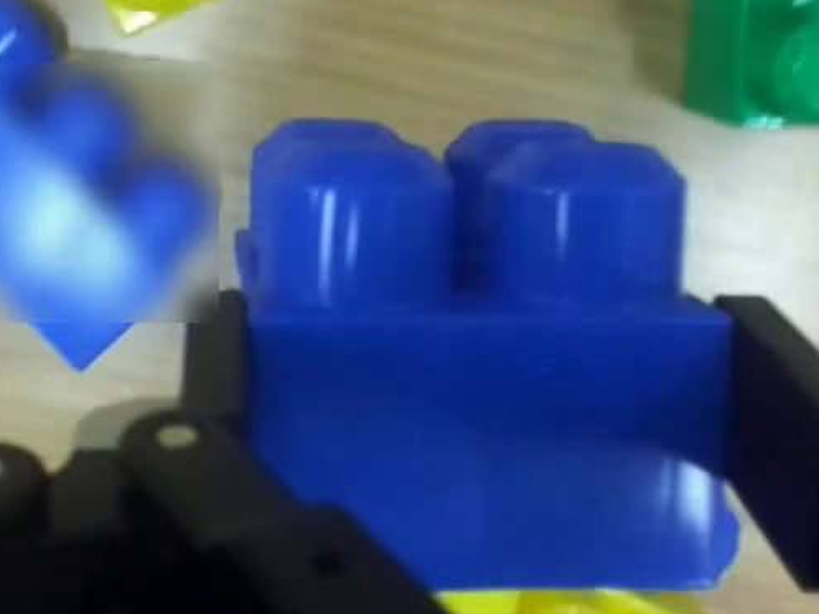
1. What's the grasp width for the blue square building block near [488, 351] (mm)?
60mm
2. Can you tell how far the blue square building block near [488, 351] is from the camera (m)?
0.149m
